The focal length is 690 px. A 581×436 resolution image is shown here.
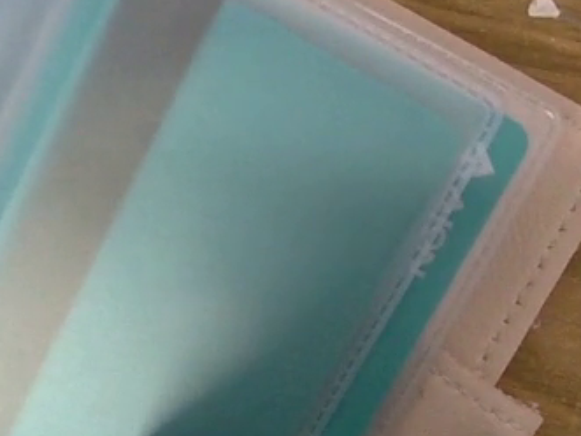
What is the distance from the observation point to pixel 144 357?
3.79 inches

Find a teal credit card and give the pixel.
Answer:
[264,280]

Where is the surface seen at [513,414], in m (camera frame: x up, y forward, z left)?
(-0.027, 0.093, -0.031)

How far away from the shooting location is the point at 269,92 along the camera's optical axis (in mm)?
93

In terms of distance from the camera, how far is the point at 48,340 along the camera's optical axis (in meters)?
0.099

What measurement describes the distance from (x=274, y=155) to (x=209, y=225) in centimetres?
1.3

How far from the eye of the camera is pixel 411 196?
9.1cm

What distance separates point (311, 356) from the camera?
93 mm

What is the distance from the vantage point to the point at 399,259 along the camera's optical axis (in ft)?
0.300

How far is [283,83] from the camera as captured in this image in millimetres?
93

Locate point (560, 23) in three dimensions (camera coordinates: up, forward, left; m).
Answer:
(0.027, 0.097, -0.038)

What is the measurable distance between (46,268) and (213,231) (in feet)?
0.083

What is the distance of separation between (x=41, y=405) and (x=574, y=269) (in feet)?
0.262

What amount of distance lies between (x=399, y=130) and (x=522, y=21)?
0.083ft

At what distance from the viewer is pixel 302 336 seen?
0.305ft
